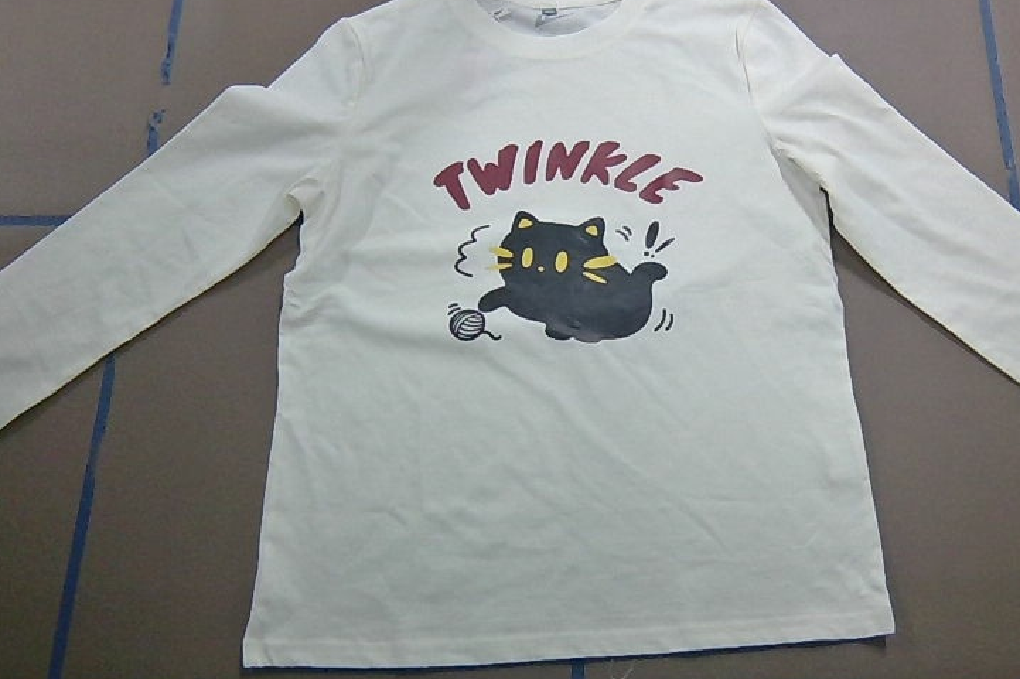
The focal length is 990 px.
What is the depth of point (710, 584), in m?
0.786
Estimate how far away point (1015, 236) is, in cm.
89.8
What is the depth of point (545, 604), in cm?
77.9
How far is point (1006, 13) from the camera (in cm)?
98.4
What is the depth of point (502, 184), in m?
0.909
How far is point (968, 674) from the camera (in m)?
0.765
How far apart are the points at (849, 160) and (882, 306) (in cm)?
14.1
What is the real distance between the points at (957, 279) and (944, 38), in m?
0.264
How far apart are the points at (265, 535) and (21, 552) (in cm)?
19.4
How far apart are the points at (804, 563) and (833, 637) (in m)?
0.060
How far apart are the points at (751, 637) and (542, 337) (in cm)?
30.0
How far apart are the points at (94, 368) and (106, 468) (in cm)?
8.9
